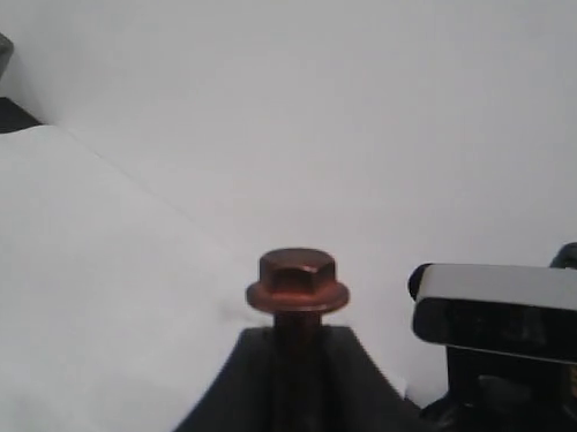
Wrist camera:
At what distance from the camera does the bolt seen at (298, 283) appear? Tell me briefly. 103 millimeters from the camera.
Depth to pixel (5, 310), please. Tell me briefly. I'd say 457 millimeters.
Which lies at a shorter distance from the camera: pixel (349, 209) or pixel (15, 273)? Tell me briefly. The closer one is pixel (15, 273).
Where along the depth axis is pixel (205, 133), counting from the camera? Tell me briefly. 678 millimeters.
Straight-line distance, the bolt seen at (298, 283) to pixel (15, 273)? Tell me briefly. The distance is about 458 millimeters.
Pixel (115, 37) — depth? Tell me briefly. Around 676 millimeters.
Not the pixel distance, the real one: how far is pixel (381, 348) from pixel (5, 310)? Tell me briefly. Looks like 421 millimeters.
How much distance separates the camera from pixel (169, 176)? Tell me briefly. Around 708 millimeters.
